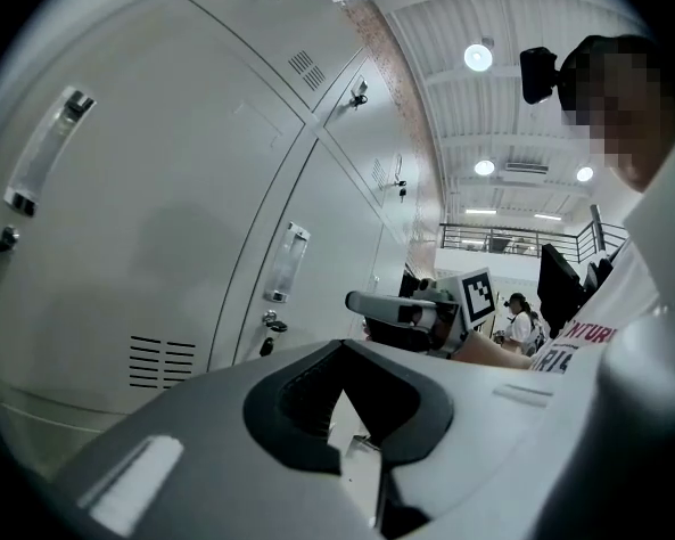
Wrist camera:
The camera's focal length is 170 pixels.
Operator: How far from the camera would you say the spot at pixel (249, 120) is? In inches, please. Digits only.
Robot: 5.7
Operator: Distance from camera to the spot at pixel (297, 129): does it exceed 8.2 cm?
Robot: yes
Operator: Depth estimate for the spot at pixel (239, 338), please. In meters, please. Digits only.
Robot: 0.185
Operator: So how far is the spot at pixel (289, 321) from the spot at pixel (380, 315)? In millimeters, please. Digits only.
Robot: 137
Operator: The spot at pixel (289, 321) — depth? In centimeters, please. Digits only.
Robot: 24.7
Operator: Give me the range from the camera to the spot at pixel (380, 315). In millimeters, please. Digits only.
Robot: 186
